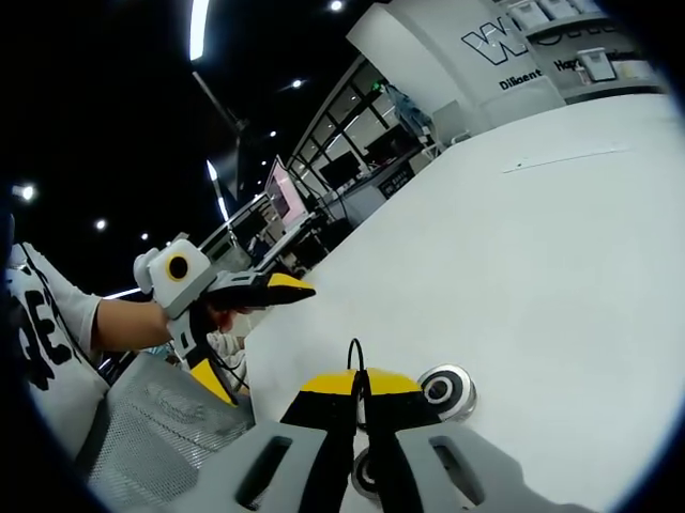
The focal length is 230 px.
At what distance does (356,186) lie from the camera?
221.6 cm

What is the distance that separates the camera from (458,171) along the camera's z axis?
1.748 feet

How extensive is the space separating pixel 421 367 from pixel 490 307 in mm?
77

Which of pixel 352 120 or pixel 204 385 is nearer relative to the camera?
pixel 204 385

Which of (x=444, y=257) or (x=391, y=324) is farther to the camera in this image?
(x=444, y=257)

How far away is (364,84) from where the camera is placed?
2.85 meters

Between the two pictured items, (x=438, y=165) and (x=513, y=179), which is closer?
(x=513, y=179)

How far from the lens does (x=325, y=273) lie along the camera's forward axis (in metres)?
0.54

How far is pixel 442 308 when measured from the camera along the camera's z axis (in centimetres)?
20.5

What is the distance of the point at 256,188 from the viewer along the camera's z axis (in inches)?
173.48

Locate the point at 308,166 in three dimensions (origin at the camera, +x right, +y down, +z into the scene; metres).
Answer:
(-0.907, -2.012, 4.373)

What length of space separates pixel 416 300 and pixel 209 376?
218mm

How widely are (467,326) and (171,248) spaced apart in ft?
0.95

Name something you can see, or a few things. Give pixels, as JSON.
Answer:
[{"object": "wall sign", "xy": [495, 41]}]

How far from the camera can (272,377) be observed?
11.56 inches

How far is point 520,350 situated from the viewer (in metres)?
0.12

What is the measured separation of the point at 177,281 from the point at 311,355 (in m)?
0.19

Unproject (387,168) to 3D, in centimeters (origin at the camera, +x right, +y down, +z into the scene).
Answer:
(34.6, -91.3, 204.5)
